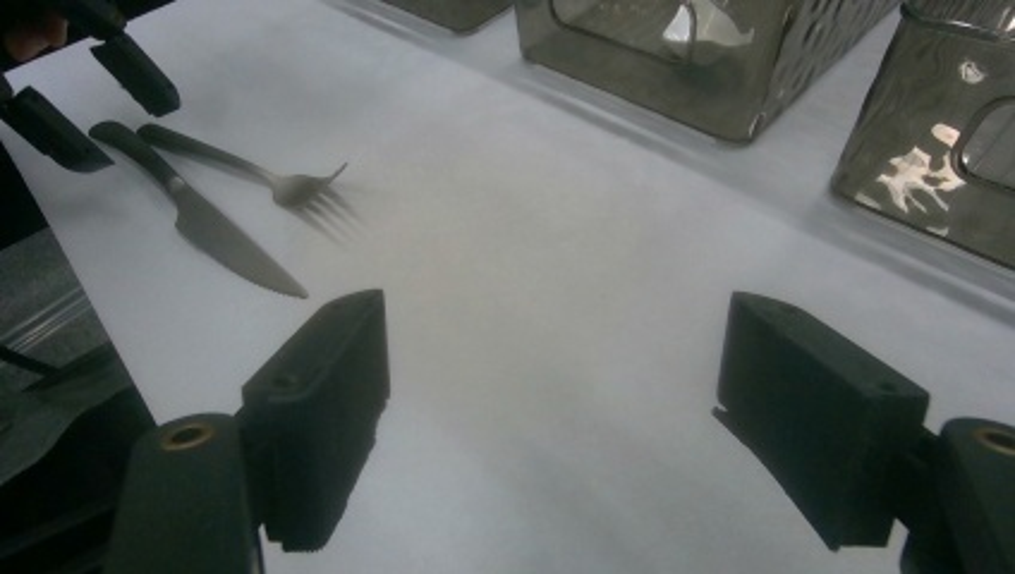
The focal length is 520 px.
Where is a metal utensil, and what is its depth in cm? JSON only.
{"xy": [207, 226], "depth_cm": 26.4}
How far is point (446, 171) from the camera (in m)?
0.264
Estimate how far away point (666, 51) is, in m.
0.234
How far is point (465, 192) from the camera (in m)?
0.252
